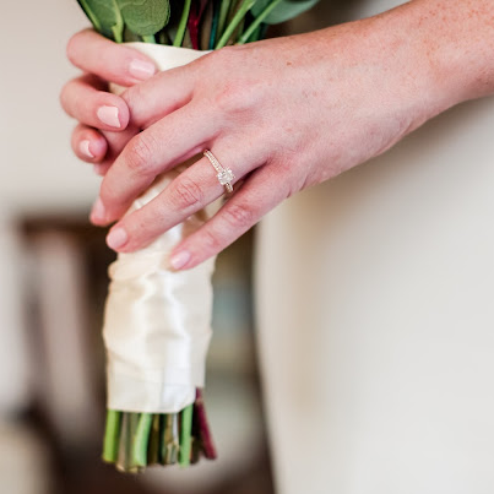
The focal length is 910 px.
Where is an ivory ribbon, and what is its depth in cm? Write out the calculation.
Pixel: (158, 304)
Opposite edges: (151, 411), (169, 47)
Size in pixels = sqrt((169 - 151)**2 + (411 - 47)**2) = 364 px
True size ~ 17.5 cm
Depth = focal length * true size / size in pixels = 910 * 17.5 / 364 = 43.8 cm
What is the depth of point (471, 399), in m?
0.449
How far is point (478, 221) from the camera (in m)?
0.434
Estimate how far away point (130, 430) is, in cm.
45.4
